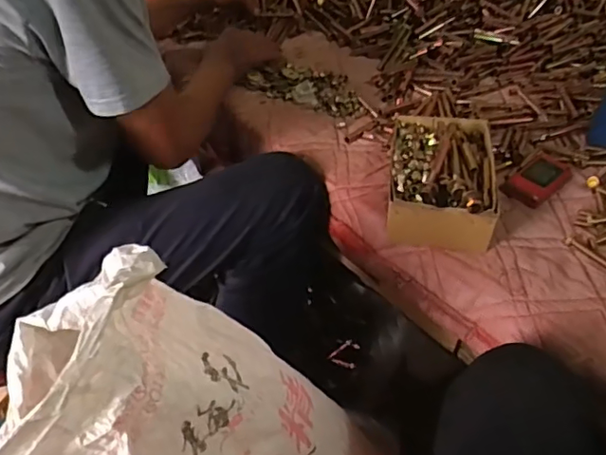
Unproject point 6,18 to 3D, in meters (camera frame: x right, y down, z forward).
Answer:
(-0.271, -0.191, 0.528)

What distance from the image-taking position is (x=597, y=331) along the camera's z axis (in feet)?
1.95

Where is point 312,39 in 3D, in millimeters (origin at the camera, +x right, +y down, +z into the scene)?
(20, -363, 1070)

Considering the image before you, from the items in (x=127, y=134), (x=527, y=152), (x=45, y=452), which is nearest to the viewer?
(x=45, y=452)

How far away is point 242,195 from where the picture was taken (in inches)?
29.33

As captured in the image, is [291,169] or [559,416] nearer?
[559,416]

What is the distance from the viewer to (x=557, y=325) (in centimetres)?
59.6

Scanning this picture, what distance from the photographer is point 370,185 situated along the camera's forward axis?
0.77 metres

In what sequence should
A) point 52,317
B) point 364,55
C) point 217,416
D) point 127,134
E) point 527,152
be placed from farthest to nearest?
1. point 364,55
2. point 527,152
3. point 127,134
4. point 52,317
5. point 217,416

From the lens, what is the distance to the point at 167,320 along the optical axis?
1.620 feet

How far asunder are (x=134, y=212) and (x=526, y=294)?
505 mm

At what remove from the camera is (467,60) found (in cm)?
98.9

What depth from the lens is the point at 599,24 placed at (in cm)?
100.4

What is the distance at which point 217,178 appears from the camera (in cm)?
74.8

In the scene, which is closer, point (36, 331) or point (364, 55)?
point (36, 331)

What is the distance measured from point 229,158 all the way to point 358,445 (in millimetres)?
506

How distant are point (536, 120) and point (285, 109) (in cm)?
40.5

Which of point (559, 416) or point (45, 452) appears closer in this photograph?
point (45, 452)

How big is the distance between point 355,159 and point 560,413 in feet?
1.49

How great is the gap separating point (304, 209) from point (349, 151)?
0.13m

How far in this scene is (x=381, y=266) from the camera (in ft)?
2.37

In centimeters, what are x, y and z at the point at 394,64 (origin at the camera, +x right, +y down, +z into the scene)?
(16.5, -29.1, 97.4)

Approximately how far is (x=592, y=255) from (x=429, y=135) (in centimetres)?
26.1
